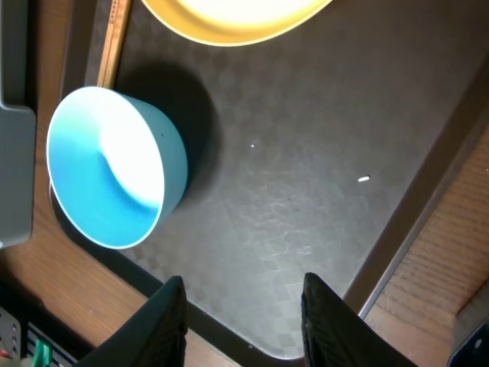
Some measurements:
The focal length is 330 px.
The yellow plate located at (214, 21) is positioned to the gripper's left.
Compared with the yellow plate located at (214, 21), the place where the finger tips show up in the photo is lower.
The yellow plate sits 22.3 cm from the camera.
